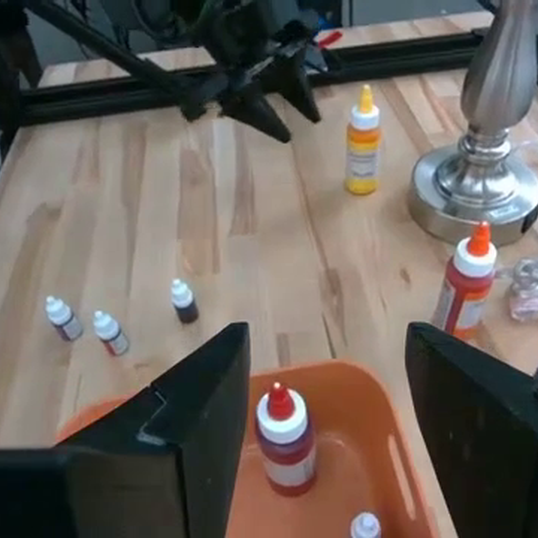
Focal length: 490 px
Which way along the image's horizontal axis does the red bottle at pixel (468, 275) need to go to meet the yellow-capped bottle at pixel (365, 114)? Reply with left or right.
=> left
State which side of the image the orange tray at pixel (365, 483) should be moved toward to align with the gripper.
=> left
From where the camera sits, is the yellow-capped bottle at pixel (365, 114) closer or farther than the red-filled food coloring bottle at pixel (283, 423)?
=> farther
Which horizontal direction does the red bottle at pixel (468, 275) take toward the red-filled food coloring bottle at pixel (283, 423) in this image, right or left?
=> left
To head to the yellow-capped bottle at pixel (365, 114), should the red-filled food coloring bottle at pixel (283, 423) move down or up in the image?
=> up
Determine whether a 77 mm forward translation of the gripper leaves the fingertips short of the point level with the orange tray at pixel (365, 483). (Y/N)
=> Y
